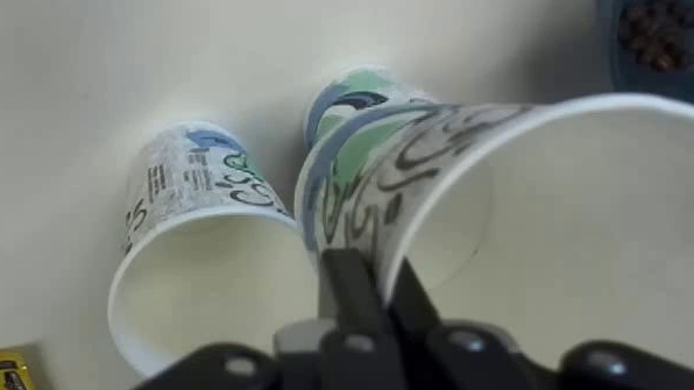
d(the surface at (85, 171), the surface at (309, 89)): 0.118 metres
farthest of the surface at (395, 337) and the surface at (162, 279): the surface at (162, 279)
the surface at (646, 153) z distance from camera: 0.185 metres
estimated depth of the surface at (309, 89): 0.422 metres
